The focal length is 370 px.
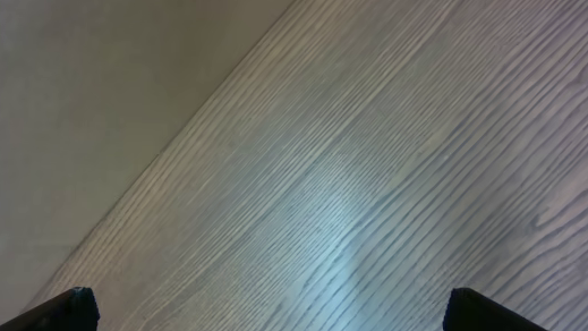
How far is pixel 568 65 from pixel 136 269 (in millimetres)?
549

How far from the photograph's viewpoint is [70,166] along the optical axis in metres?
0.392

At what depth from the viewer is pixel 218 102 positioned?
1.609ft

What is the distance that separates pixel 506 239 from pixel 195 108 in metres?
0.391

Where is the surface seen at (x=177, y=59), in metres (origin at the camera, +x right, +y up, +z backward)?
(-0.132, 0.120, -0.410)

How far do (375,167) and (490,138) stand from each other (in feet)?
0.391

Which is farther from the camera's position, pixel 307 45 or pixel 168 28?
pixel 307 45

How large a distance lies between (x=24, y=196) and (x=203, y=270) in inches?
8.51

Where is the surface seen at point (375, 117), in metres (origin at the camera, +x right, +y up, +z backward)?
(0.093, 0.055, -0.435)

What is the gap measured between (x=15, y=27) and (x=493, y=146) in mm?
447

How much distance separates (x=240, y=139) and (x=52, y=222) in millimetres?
256

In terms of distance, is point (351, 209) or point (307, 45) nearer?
point (351, 209)

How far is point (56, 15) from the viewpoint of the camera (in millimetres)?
281

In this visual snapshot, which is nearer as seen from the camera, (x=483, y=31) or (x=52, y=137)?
(x=52, y=137)

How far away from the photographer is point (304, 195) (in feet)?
1.430

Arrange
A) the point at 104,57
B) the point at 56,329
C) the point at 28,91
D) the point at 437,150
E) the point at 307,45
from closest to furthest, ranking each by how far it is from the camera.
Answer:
the point at 56,329 < the point at 28,91 < the point at 104,57 < the point at 437,150 < the point at 307,45

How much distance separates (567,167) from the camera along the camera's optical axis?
379 millimetres

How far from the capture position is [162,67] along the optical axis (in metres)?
0.400

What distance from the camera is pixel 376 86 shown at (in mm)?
442

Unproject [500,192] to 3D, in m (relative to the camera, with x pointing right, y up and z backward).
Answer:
(0.208, -0.027, -0.388)

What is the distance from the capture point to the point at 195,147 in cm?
48.4

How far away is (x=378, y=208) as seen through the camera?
413mm

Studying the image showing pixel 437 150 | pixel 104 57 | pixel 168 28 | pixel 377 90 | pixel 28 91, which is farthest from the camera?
pixel 377 90
